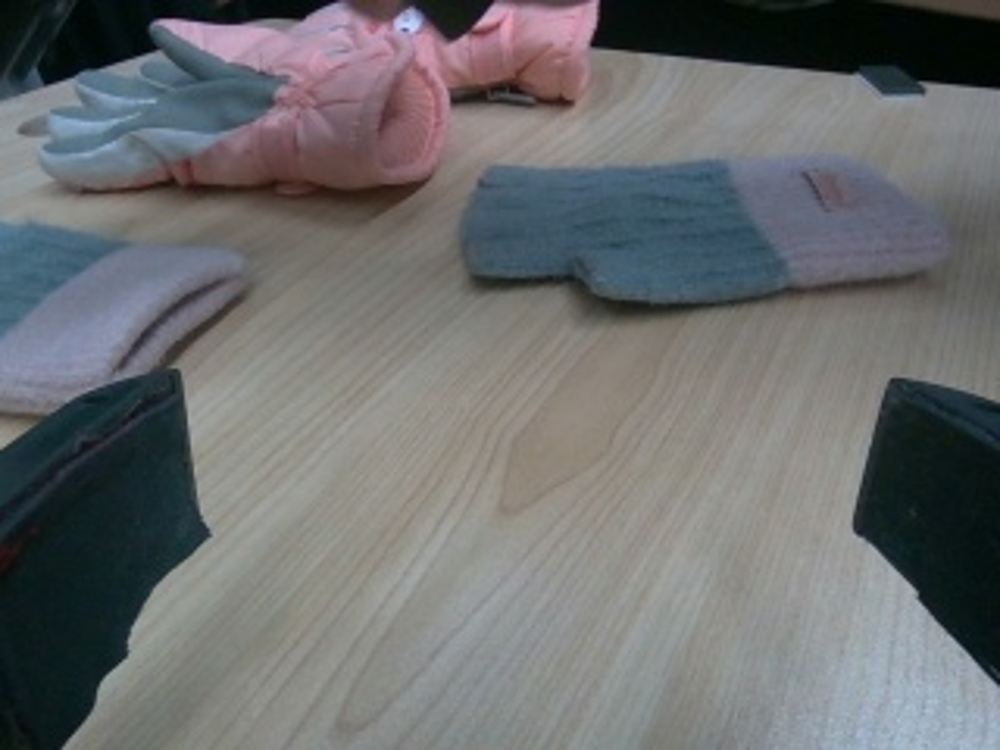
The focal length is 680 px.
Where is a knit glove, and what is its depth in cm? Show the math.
Pixel: (695, 232)
Edge pixels: (463, 239), (938, 223)
Span in pixels = sqrt((938 - 463)^2 + (239 - 223)^2) = 475 px
True span: about 16.0 cm
Distance from the camera = focal length * true span / span in pixels = 680 * 16.0 / 475 = 22.9 cm
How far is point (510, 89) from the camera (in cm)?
38.1
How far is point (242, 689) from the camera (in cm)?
13.2
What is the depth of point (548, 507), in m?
0.162
